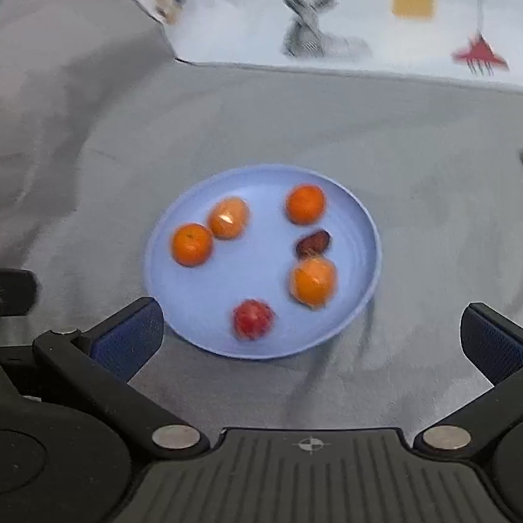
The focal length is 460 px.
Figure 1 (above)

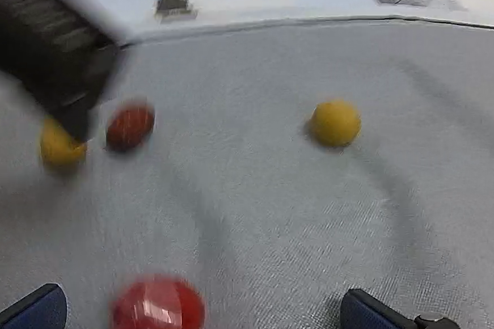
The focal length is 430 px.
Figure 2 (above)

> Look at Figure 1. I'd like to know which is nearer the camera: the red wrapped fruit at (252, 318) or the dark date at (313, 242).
The red wrapped fruit
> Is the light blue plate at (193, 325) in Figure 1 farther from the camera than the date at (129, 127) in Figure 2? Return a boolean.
True
